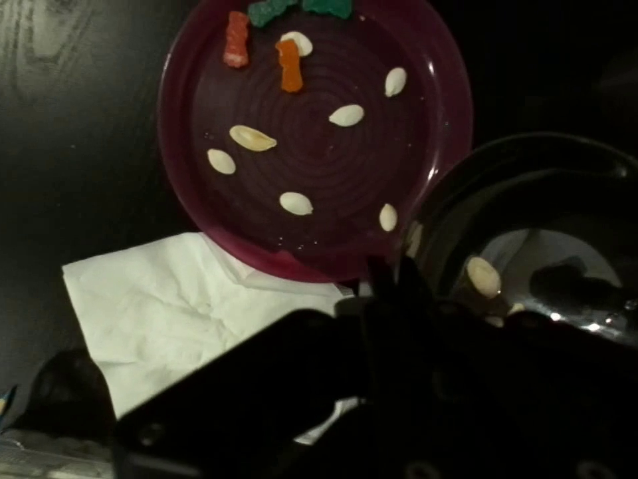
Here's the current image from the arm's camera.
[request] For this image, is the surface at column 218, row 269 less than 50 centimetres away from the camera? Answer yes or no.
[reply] yes
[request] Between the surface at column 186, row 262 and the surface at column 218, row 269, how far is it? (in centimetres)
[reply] 2.0 centimetres
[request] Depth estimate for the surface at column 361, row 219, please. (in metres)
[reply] 0.316 metres
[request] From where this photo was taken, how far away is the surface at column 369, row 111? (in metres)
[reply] 0.307 metres
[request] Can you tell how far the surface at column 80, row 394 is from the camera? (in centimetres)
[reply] 29.2 centimetres
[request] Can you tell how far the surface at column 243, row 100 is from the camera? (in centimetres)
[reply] 28.9 centimetres
